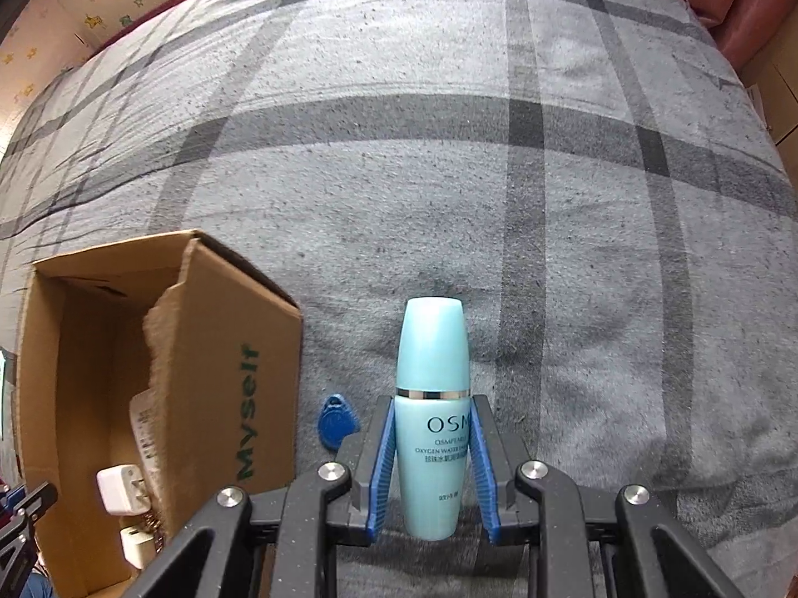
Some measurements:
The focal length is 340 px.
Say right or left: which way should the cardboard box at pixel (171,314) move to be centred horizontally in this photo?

right

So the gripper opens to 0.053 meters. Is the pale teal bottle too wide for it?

no

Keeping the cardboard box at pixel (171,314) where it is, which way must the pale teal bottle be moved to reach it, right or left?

left

